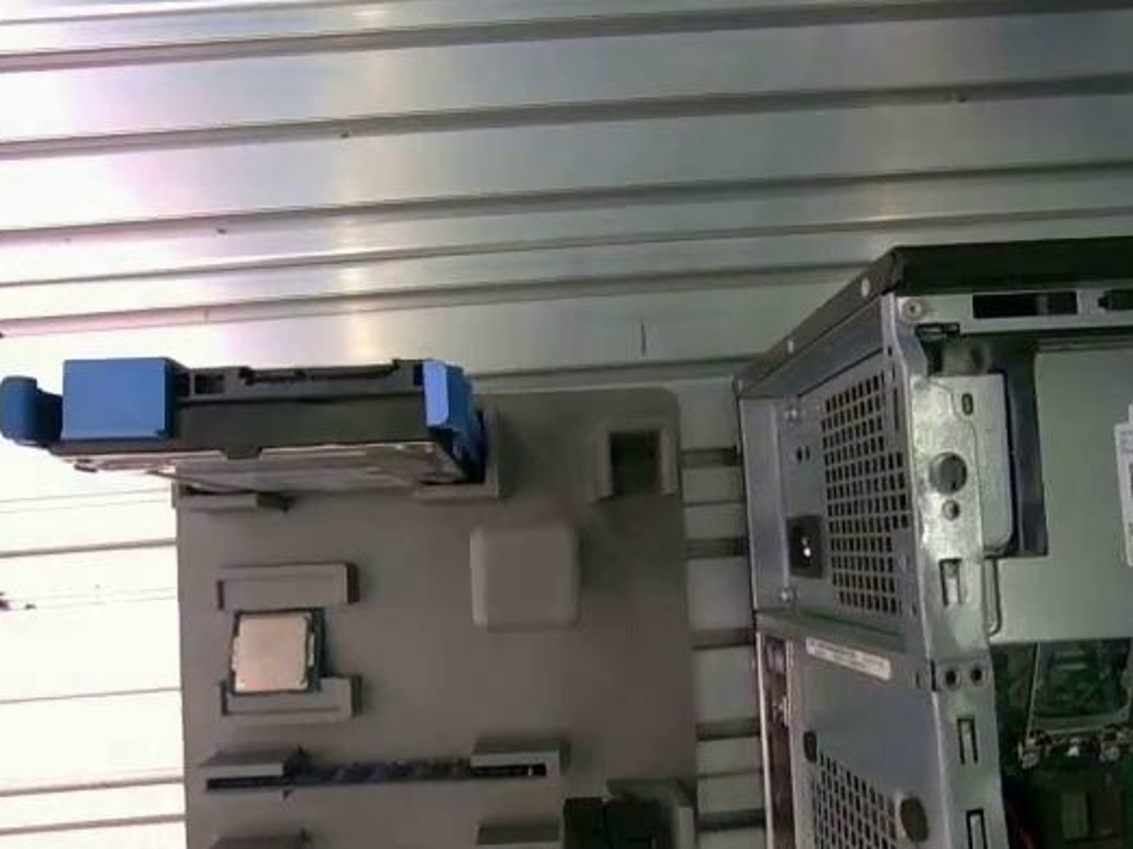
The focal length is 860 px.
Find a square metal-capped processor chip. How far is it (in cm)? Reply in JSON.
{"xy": [276, 644], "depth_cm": 35.7}
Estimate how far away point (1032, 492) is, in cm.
21.0
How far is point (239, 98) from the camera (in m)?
0.38
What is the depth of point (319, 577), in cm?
35.9
